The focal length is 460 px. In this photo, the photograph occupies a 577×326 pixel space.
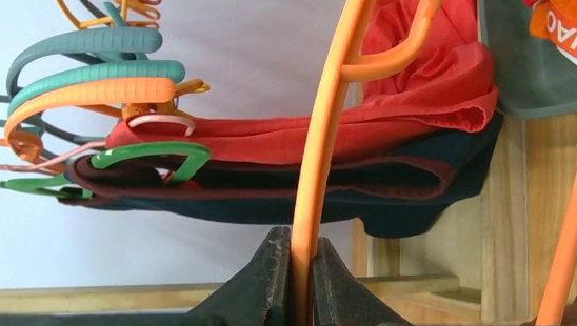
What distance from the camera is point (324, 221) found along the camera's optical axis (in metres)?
0.48

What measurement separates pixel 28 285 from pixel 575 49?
0.73m

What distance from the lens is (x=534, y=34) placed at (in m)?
0.45

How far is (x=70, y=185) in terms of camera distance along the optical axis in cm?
48.2

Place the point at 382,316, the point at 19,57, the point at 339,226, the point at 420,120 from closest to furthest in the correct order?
the point at 382,316 → the point at 19,57 → the point at 420,120 → the point at 339,226

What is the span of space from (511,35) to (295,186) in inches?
11.57

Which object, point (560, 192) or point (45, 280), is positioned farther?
point (45, 280)

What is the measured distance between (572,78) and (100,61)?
0.42 metres

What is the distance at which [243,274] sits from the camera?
103mm

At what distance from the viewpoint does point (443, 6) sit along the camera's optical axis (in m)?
0.58

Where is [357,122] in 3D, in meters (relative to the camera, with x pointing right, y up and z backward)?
(0.054, 0.032, -0.359)

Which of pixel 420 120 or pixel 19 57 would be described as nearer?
pixel 19 57

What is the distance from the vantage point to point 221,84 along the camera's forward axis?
0.76 meters

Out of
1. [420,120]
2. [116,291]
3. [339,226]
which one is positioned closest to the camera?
[420,120]

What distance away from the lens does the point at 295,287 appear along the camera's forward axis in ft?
0.36

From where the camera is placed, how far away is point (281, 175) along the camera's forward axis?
0.36 metres

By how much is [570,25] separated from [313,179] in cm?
39.5

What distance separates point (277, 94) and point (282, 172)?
45.1 cm

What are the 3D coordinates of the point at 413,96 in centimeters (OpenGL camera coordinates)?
(10.4, 5.5, -37.7)

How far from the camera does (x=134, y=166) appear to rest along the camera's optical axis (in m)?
0.32

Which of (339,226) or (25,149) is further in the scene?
(339,226)

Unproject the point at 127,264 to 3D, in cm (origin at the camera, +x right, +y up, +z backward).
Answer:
(-24.4, -15.5, -69.3)

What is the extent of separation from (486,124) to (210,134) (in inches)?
9.72
